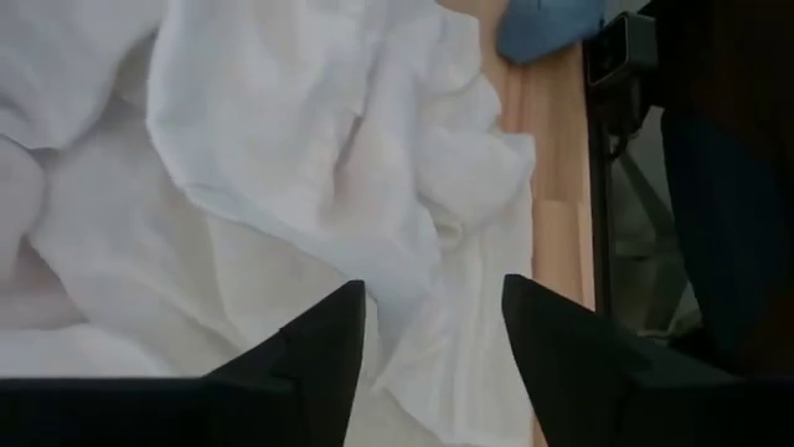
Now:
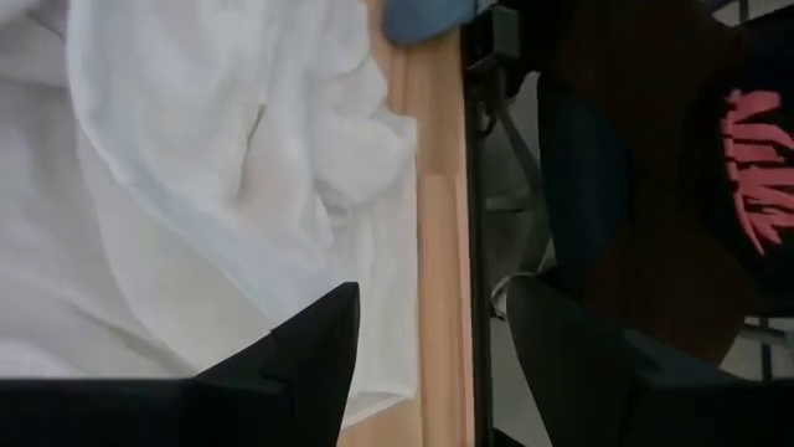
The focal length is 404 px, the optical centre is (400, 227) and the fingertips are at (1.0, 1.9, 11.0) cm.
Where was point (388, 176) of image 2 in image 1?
[503, 195]
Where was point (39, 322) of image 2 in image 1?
[146, 319]
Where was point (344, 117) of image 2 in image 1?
[453, 131]
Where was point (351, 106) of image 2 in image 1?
[462, 120]
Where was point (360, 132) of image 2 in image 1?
[471, 145]
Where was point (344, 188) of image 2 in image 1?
[453, 205]
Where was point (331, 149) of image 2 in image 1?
[441, 162]
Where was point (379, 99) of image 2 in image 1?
[492, 117]
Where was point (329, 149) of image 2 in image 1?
[438, 162]
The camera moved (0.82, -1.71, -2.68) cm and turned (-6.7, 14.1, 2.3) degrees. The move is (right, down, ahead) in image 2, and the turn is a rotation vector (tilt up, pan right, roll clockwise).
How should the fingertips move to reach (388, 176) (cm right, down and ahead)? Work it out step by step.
In image 1: (503, 195)
Lens distortion: small
With the camera's turn undone = (503, 195) rotated by (6.7, -14.1, -2.3) degrees = (400, 146)
Disparity in y = 146 − 176 = -30 px
Pixels from centre = 146 − 227 = -81 px
Depth = (focal length × move down − pixels from centre × move ahead) ÷ disparity = (404 × (-1.71) − (-81) × (-2.68)) ÷ (-30) = (-690.84 − 217.08) ÷ (-30) = -907.92 ÷ (-30) = 30.3 cm
Right of the camera = (x − centre x) × depth ÷ focal length = (388 − 400) × 30.3 ÷ 404 = -0.9 cm
Down from the camera = (y − centre y) × depth ÷ focal length = (176 − 227) × 30.3 ÷ 404 = -3.8 cm
From the fingertips = (right, down, depth) − fingertips = (-0.9, -3.8, 30.3) − (1.0, 1.9, 11.0) = (-1.9, -5.7, 19.3) cm
Between the fingers? no
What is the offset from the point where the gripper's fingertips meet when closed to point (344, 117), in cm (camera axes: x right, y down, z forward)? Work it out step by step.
In image 1: (453, 131)
Lens distortion: small
With the camera's turn undone = (453, 131) rotated by (6.7, -14.1, -2.3) degrees = (348, 79)
Disparity in y = 79 − 117 = -38 px
Pixels from centre = 79 − 227 = -148 px
Depth = (focal length × move down − pixels from centre × move ahead) ÷ disparity = (404 × (-1.71) − (-148) × (-2.68)) ÷ (-38) = (-690.84 − 396.64) ÷ (-38) = -1087.48 ÷ (-38) = 28.6 cm
Right of the camera = (x − centre x) × depth ÷ focal length = (344 − 400) × 28.6 ÷ 404 = -4.0 cm
Down from the camera = (y − centre y) × depth ÷ focal length = (117 − 227) × 28.6 ÷ 404 = -7.8 cm
From the fingertips = (right, down, depth) − fingertips = (-4.0, -7.8, 28.6) − (1.0, 1.9, 11.0) = (-5.0, -9.7, 17.6) cm
Between the fingers? no
